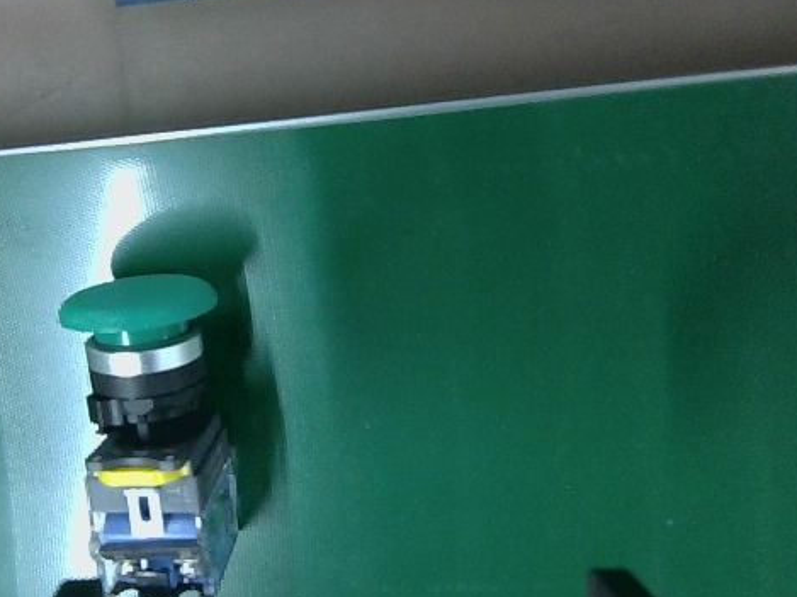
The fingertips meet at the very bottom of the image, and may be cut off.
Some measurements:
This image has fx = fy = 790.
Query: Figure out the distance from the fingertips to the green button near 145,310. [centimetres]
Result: The green button near 145,310 is 7.4 centimetres away.
